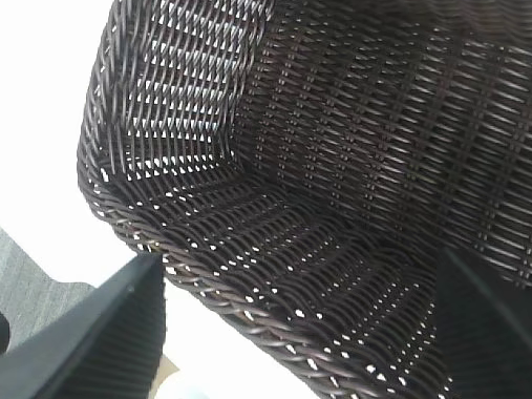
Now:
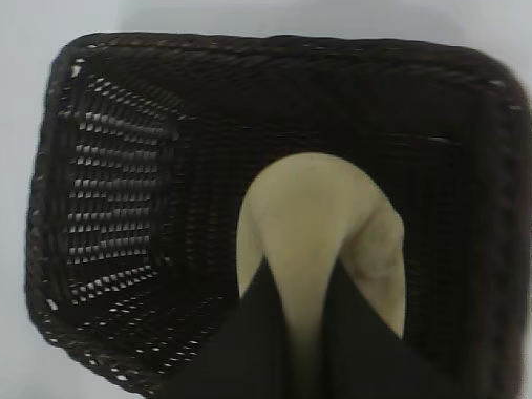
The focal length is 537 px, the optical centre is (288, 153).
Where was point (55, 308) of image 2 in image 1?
[106, 179]
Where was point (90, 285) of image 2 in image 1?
[148, 162]
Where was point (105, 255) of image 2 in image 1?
[168, 134]
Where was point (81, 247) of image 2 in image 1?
[145, 119]
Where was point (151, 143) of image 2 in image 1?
[242, 17]
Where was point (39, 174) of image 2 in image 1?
[114, 25]
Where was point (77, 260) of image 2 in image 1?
[138, 133]
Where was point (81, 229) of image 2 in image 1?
[148, 99]
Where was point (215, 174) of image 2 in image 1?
[308, 70]
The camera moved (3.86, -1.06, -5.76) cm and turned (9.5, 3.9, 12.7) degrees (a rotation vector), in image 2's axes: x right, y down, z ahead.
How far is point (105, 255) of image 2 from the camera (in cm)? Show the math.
In image 1: (168, 134)
Lens distortion: small
Corrected for the turn = (168, 134) rotated by (-9.5, -3.9, -12.7) degrees = (136, 255)
Shift in x = 136 - 105 = 31 px
Pixels from centre = 136 - 288 = -152 px
Depth = (focal length × move right - pixels from centre × move ahead) / shift = (537 × 3.86 - (-152) × (-5.76)) / 31 = (2072.82 - 875.52) / 31 = 1197.3 / 31 = 38.6 cm
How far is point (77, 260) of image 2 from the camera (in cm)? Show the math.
In image 1: (138, 133)
Lens distortion: small
Corrected for the turn = (138, 133) rotated by (-9.5, -3.9, -12.7) degrees = (105, 261)
Shift in x = 105 - 77 = 28 px
Pixels from centre = 105 - 288 = -183 px
Depth = (focal length × move right - pixels from centre × move ahead) / shift = (537 × 3.86 - (-183) × (-5.76)) / 28 = (2072.82 - 1054.08) / 28 = 1018.74 / 28 = 36.4 cm
